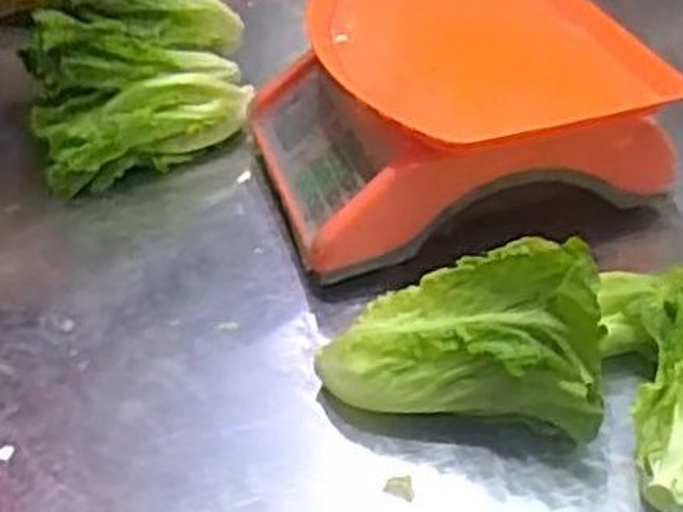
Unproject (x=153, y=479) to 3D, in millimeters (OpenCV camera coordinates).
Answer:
(-110, 132, 611)

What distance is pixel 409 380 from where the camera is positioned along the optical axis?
0.610m

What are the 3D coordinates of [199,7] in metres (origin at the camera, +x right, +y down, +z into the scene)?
(-0.130, -0.230, 0.950)

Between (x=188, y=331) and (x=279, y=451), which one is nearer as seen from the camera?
(x=279, y=451)

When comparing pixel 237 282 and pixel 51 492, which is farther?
pixel 237 282

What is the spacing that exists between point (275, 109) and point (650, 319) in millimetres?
390

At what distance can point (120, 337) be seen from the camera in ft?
2.406

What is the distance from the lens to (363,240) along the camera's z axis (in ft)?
2.372

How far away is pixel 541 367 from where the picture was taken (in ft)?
1.880

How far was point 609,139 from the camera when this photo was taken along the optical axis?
2.308 feet

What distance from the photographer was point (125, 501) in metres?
0.598

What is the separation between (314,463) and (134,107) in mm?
386

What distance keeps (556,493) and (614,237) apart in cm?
27.6

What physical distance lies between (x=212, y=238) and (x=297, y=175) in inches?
3.36

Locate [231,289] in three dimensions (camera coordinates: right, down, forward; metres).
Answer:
(-0.081, 0.025, 0.764)

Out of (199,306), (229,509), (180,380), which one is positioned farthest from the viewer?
(199,306)

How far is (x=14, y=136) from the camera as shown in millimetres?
1047

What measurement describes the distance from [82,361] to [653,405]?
377 mm

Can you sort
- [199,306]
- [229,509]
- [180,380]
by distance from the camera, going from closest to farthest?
[229,509]
[180,380]
[199,306]

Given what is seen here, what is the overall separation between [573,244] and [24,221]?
492 millimetres

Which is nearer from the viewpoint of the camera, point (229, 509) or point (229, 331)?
point (229, 509)

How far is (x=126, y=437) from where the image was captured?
2.124 feet

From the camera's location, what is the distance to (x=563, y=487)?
0.583m
